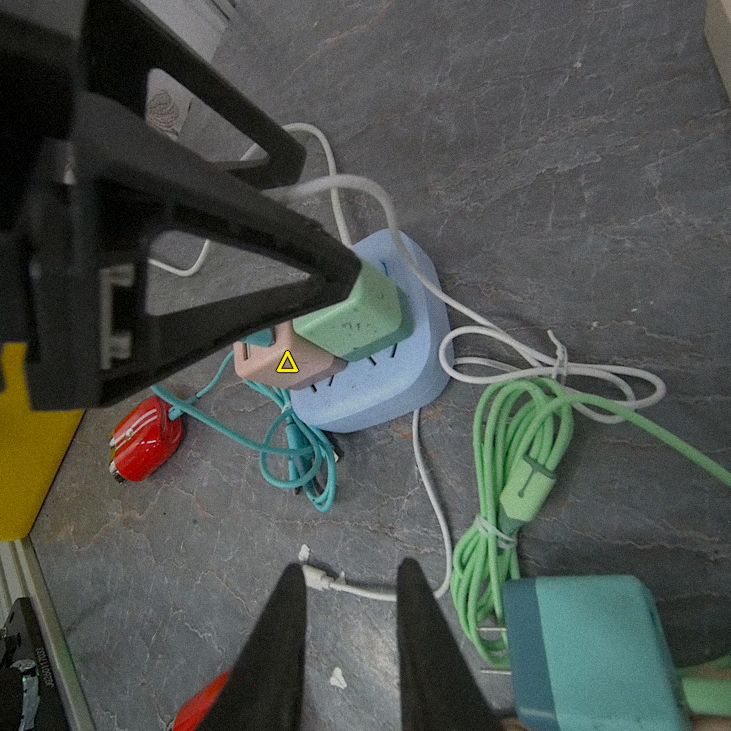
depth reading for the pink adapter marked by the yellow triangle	7.8 in.
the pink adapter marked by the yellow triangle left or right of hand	Left.
